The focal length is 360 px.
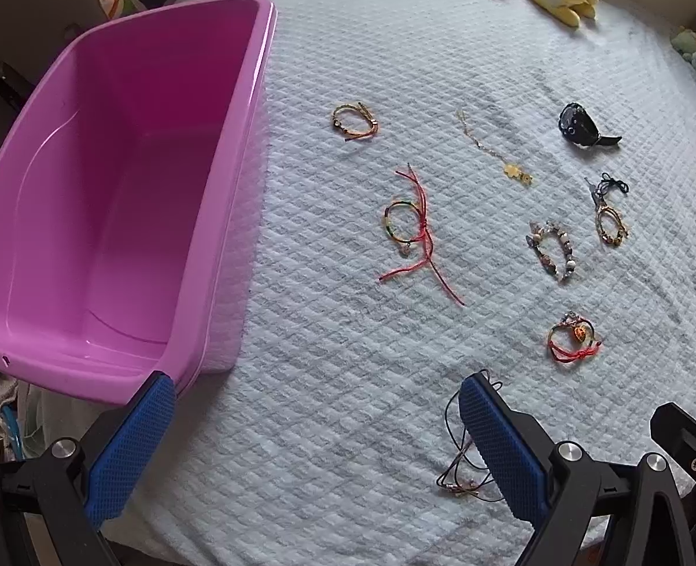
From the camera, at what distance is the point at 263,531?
276 millimetres

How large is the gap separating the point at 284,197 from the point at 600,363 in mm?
418

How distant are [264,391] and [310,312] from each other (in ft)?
0.294

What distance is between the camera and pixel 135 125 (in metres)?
0.382

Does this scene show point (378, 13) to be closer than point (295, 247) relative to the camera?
No

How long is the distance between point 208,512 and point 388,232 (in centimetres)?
34.5

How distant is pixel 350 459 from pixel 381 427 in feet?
0.140

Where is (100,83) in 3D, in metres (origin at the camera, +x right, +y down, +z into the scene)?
(-0.287, -0.237, 0.294)

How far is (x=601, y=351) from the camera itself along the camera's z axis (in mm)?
339

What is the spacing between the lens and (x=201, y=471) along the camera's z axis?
29.2cm

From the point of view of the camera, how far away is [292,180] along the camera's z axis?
0.391 meters

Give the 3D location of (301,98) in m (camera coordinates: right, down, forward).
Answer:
(-0.059, -0.248, 0.430)

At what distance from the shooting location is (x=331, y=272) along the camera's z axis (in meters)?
0.359

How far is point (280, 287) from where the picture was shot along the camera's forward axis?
35.3cm

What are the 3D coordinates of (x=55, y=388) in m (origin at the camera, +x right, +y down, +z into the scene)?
(-0.161, 0.060, 0.141)

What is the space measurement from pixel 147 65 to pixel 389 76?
326 mm

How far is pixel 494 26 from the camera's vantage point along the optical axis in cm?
50.8

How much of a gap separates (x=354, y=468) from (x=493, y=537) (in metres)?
0.175

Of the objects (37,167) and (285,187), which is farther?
(285,187)

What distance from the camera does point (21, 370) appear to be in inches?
5.52

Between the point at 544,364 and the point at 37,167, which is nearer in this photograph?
the point at 37,167
